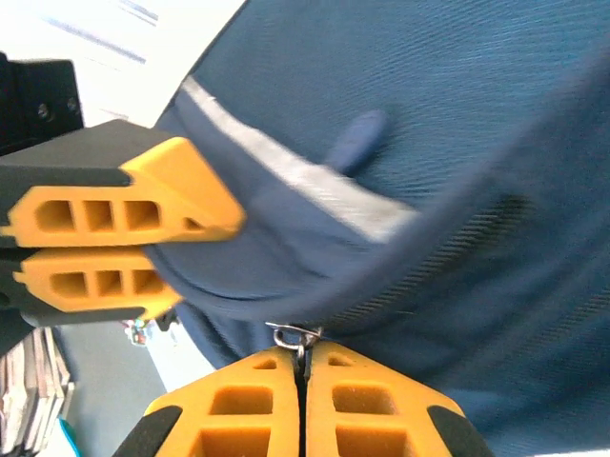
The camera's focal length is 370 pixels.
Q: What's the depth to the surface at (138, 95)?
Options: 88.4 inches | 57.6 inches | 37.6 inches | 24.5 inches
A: 24.5 inches
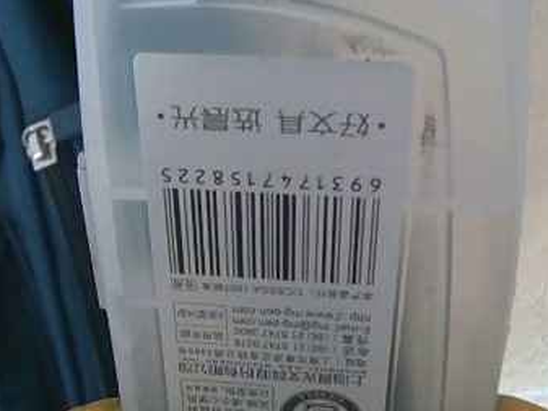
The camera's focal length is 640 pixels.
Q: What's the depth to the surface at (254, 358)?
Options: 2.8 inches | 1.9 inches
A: 2.8 inches
